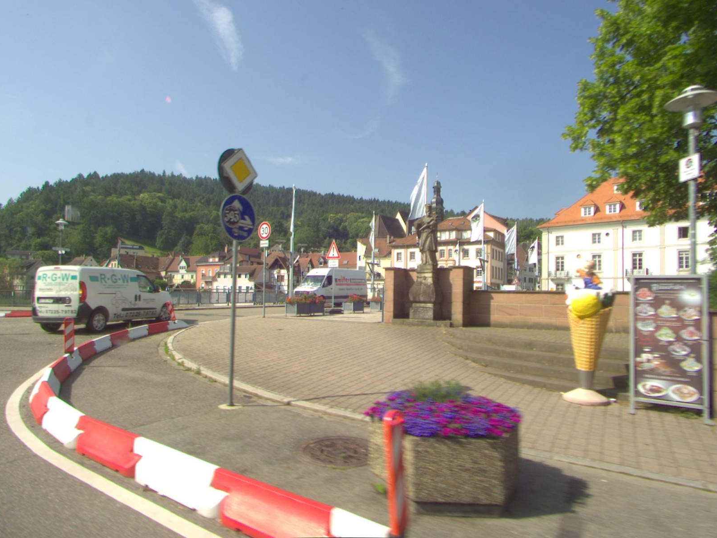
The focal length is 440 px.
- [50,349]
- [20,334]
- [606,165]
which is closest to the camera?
[606,165]

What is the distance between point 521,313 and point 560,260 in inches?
2153

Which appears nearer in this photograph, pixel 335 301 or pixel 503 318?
pixel 503 318

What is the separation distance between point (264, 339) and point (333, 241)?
1054 centimetres

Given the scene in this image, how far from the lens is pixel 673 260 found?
52.7 metres

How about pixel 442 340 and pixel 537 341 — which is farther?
pixel 442 340

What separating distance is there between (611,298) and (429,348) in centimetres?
418

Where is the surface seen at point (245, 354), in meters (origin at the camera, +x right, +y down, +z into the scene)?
(-2.27, 1.64, 8.69)

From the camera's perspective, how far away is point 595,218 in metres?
58.8

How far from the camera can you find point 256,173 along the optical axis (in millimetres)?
5905

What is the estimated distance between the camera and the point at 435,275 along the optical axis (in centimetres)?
1288

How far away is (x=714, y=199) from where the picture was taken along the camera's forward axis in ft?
31.1

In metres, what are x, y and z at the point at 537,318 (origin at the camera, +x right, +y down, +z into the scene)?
(4.64, 1.23, 11.56)

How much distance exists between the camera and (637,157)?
745cm

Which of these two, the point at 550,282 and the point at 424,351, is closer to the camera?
the point at 424,351

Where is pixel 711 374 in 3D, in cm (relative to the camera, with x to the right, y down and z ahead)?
(429, 123, 549)

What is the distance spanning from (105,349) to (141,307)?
4803 mm

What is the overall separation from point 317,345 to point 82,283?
22.9 ft

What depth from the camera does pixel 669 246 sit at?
174 feet

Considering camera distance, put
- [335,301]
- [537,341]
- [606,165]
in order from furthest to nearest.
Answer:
[335,301] → [537,341] → [606,165]

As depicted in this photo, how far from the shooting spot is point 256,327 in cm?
1243

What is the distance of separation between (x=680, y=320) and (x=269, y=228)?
12172mm

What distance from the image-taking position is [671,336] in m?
5.77
